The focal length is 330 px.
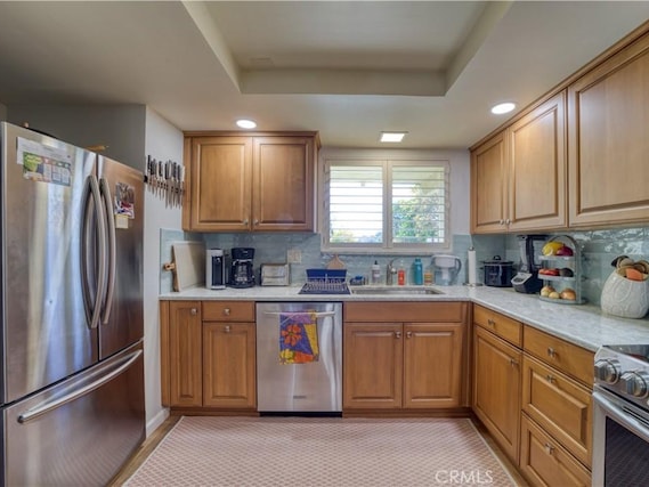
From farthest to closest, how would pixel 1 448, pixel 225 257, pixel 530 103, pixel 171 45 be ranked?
pixel 225 257 > pixel 530 103 > pixel 171 45 > pixel 1 448

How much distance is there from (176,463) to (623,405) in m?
2.14

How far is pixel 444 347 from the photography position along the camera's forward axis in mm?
2273

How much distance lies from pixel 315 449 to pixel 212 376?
86 centimetres

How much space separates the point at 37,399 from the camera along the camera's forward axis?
133cm

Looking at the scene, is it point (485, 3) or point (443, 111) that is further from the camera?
point (443, 111)

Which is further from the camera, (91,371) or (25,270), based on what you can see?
(91,371)

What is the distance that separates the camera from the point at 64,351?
4.69 feet

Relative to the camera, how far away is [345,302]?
232 cm

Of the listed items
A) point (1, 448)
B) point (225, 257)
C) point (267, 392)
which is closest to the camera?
point (1, 448)

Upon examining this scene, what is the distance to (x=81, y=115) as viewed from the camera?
2214 millimetres

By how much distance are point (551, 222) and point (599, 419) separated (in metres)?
1.08

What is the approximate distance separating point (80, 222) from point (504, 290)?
9.06ft

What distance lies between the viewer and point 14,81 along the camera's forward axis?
1.90 m

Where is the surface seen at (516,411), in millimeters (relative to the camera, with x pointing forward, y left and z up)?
(1684, -1005, -877)

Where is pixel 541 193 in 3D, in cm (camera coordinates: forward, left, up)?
(192, -130, 30)

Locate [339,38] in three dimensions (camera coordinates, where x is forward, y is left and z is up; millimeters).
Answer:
(1654, -78, 1028)

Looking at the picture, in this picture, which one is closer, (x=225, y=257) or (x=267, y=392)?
(x=267, y=392)

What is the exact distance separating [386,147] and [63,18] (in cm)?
226

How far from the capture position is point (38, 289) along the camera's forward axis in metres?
1.32

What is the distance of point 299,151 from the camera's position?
2633mm

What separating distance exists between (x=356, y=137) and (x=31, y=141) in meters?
2.02

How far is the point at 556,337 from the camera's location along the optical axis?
4.50 ft
